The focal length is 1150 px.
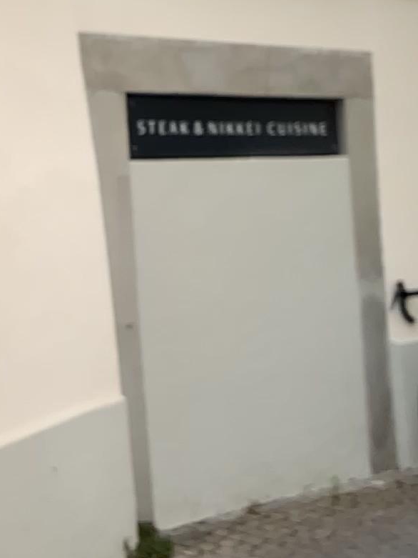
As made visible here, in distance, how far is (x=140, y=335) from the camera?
4933 millimetres

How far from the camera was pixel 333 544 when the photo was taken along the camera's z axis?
4.67 meters

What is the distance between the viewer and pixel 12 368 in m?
3.92

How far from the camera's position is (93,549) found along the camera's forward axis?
4.38m

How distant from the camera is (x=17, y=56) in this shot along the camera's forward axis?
163 inches

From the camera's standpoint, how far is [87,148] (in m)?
4.65

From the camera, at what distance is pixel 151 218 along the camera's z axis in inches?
196
